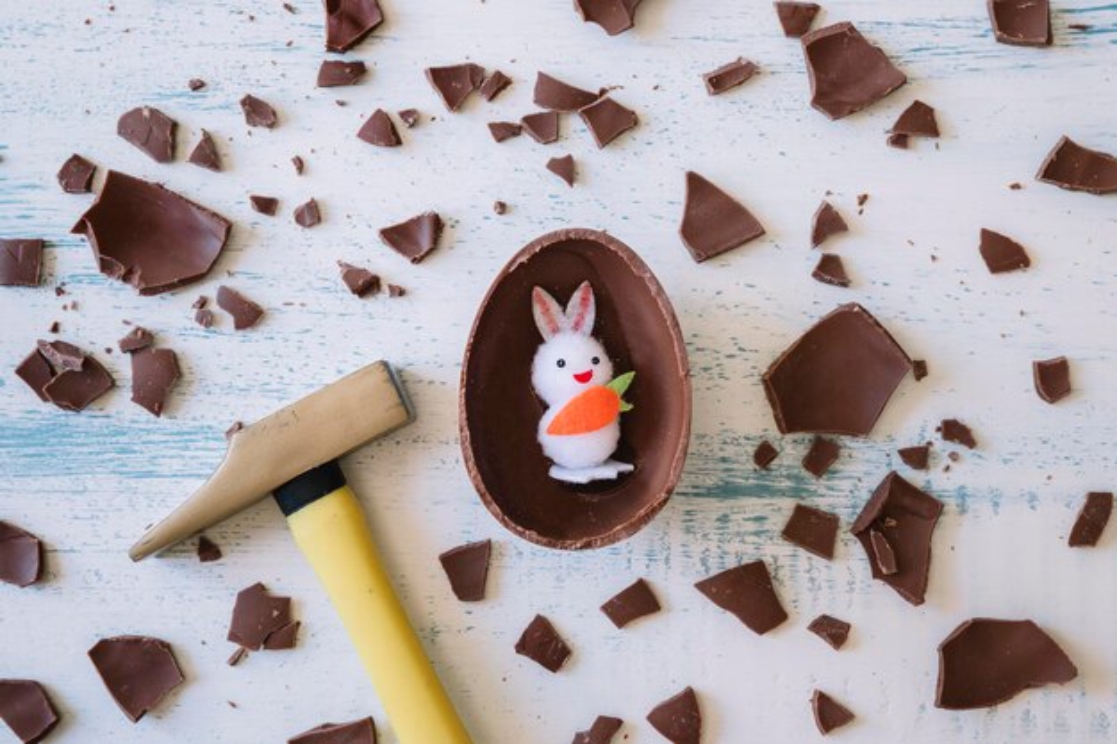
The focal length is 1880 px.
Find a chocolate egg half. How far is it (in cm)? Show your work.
Location: (523, 411)
Edge pixels: (566, 546), (580, 229)
Size in pixels = √((580 − 566)² + (546 − 229)²) = 317 px
Physical size ≈ 11.3 cm
Distance from the camera = focal length × physical size / size in pixels = 1880 × 11.3 / 317 = 67.0 cm
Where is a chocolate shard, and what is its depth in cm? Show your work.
Location: (150, 234)
Edge pixels: (82, 214), (220, 254)
Size in pixels = √((220 − 82)² + (254 − 214)²) = 144 px
Physical size ≈ 5.2 cm
Distance from the camera = focal length × physical size / size in pixels = 1880 × 5.2 / 144 = 67.9 cm
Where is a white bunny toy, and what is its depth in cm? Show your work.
Location: (577, 391)
Edge pixels: (543, 289), (591, 480)
Size in pixels = √((591 − 543)² + (480 − 289)²) = 197 px
Physical size ≈ 6.9 cm
Distance from the camera = focal length × physical size / size in pixels = 1880 × 6.9 / 197 = 65.8 cm
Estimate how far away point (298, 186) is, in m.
0.690
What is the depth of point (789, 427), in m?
0.683
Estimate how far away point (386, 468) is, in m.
0.686
